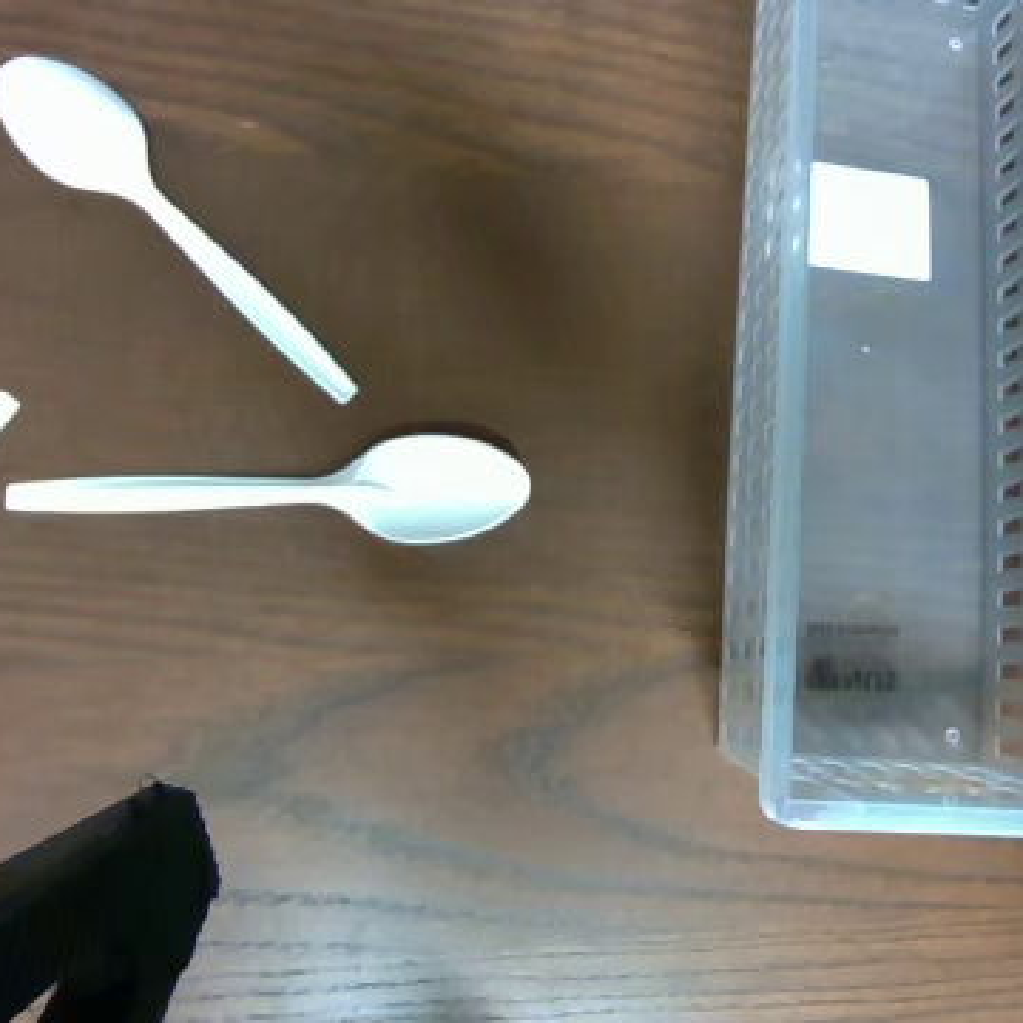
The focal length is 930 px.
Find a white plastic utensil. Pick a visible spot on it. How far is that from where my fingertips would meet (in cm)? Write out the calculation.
Where the fingertips would meet: at (620, 839), depth ≈ 9.5 cm
White plastic utensil: at (436, 487), depth ≈ 31.4 cm
Ahead = object depth - fingertip depth = 31.4 - 9.5 = 21.9 cm
Right of the fingertips ≈ -6.5 cm
Down from the fingertips ≈ -4.2 cm
Total distance = √(ahead² + right² + down²) = √(21.9² + (-6.5)² + (-4.2)²) = 23.2 cm
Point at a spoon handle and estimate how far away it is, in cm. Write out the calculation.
Pixel: (260, 308)
Edge pixels: (149, 195), (352, 398)
Span in pixels = √((352 - 149)² + (398 - 195)²) = 287 px
Actual span ≈ 9.9 cm
Distance = focal length · actual span / span in pixels = 930 · 9.9 / 287 = 32.1 cm
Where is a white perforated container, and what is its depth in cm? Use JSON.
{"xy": [959, 601], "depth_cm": 35.2}
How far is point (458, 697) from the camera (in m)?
0.312
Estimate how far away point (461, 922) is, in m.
0.300
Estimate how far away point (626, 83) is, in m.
0.363
